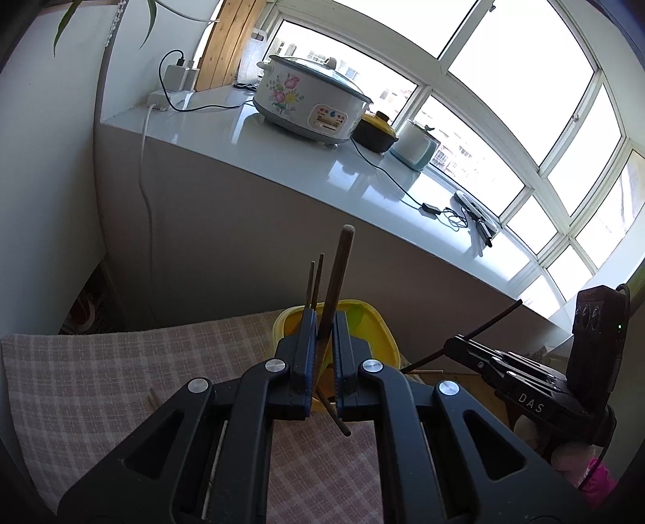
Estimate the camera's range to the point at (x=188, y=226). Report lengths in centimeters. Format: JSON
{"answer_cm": 36.0}
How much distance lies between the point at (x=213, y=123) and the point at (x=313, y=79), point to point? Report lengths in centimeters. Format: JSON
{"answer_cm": 20.3}
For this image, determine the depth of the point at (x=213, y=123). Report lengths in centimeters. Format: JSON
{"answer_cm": 37.0}
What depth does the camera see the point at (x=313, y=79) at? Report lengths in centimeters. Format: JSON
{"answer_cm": 38.4}
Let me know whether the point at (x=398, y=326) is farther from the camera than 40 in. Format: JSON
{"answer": false}
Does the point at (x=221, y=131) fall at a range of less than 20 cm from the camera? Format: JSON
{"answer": false}
